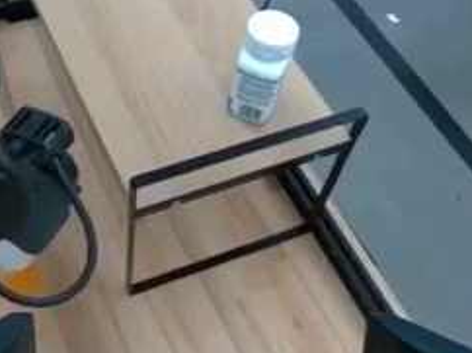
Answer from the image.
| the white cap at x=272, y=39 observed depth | 18.5 in |
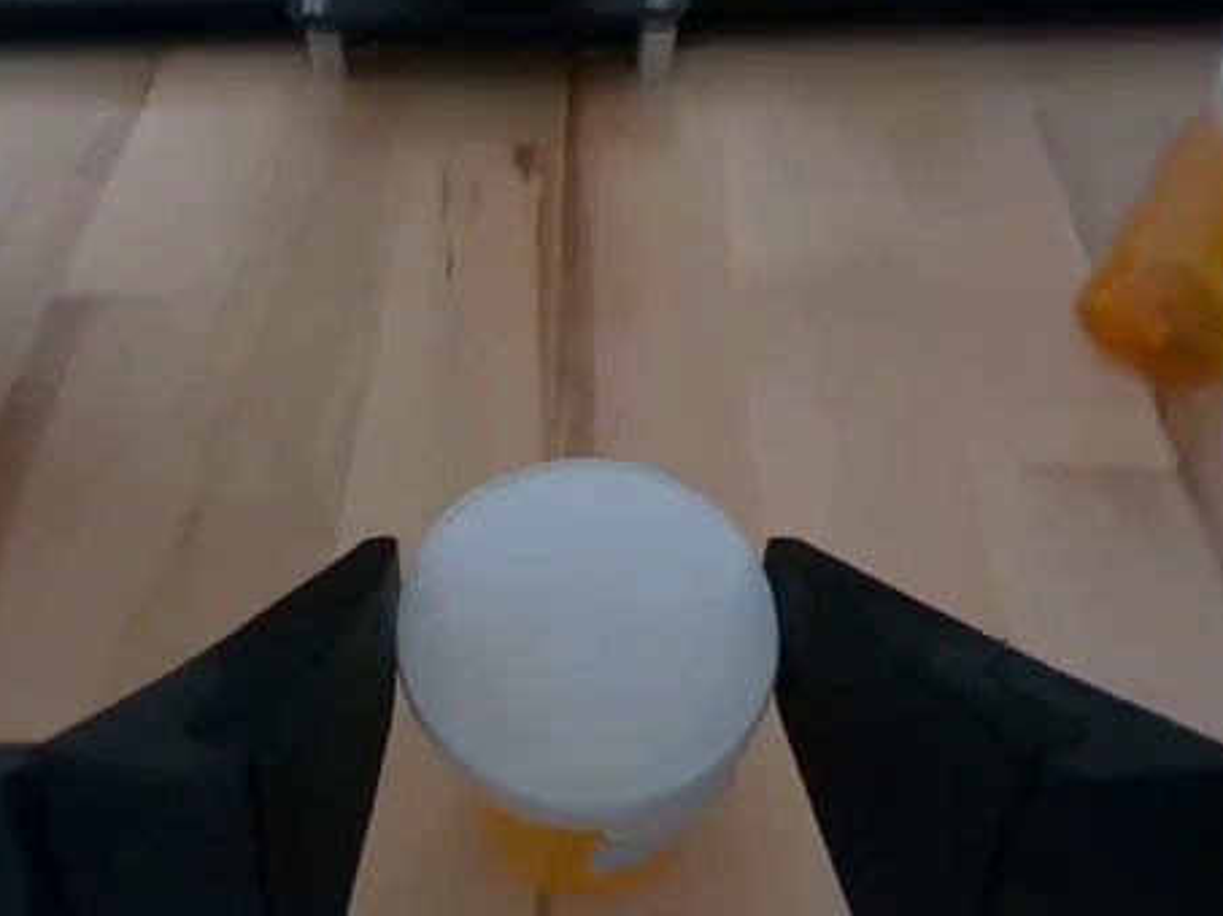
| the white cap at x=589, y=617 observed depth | 4.0 in |
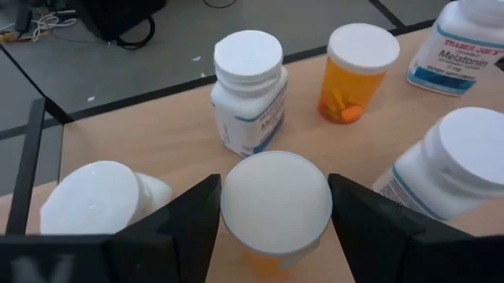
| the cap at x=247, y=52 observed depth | 5.7 in |
